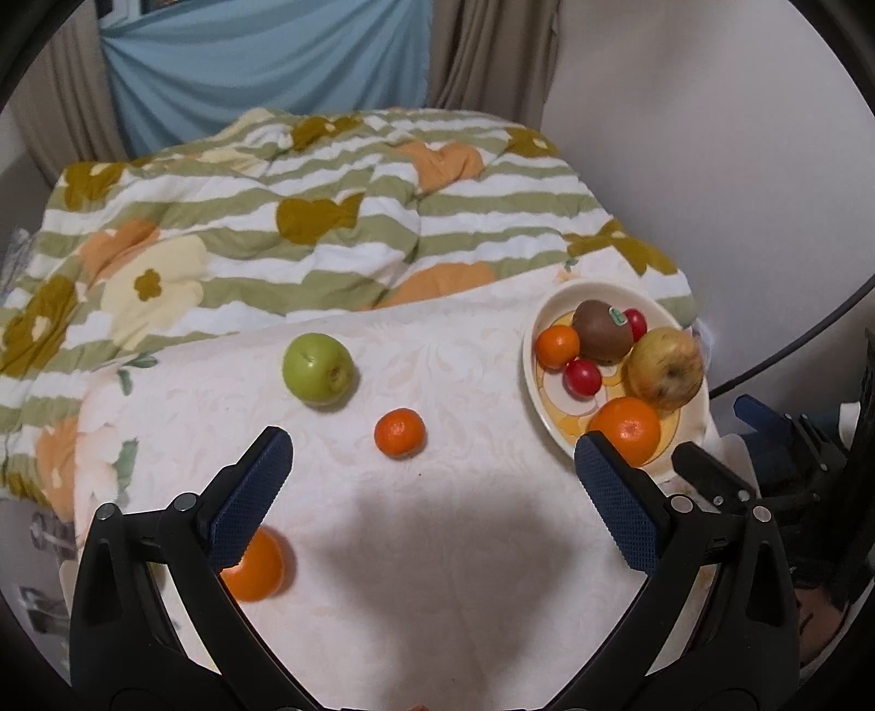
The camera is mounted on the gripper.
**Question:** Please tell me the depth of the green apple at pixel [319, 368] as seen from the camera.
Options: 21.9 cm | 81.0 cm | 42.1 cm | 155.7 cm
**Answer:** 21.9 cm

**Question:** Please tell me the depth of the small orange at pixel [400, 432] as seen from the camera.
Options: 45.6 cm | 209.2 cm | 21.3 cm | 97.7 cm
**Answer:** 21.3 cm

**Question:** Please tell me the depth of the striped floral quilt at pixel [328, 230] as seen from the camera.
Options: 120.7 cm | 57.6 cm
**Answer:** 57.6 cm

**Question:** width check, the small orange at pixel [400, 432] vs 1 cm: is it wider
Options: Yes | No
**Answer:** Yes

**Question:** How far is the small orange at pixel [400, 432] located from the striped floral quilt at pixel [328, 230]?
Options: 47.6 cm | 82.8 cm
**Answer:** 47.6 cm

